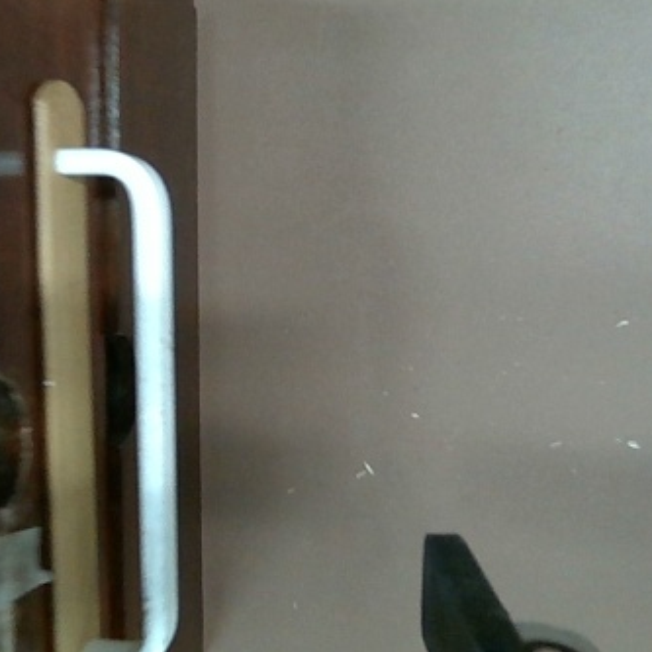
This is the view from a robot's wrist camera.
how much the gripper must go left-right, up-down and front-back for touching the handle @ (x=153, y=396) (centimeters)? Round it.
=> 2 cm left; 2 cm up; 6 cm forward
